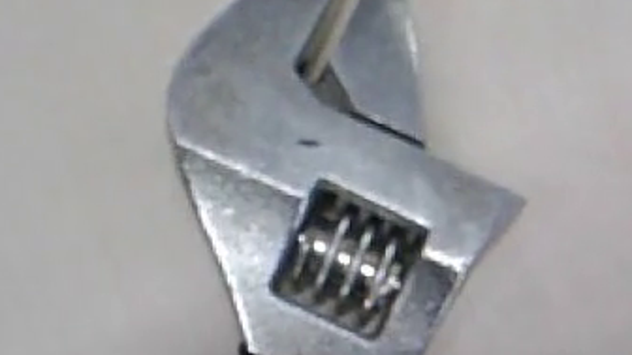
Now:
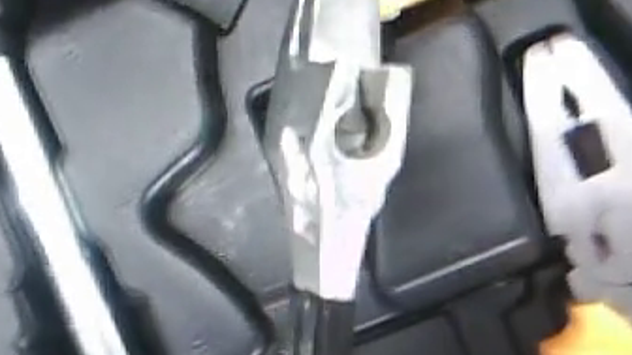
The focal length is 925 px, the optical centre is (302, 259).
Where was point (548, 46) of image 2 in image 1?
out of view
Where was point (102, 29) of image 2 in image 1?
out of view
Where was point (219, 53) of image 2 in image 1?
out of view
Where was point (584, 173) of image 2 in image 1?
out of view
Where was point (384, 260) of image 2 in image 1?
out of view
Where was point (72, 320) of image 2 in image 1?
out of view
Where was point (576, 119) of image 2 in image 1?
out of view
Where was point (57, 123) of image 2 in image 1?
out of view
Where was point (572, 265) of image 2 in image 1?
out of view
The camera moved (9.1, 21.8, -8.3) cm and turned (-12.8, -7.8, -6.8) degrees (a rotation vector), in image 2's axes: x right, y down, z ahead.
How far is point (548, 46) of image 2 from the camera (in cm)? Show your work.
In image 1: out of view, so can't triangulate
Estimated depth ≈ 18.2 cm
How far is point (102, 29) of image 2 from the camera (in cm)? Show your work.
In image 1: out of view, so can't triangulate
Estimated depth ≈ 19.1 cm
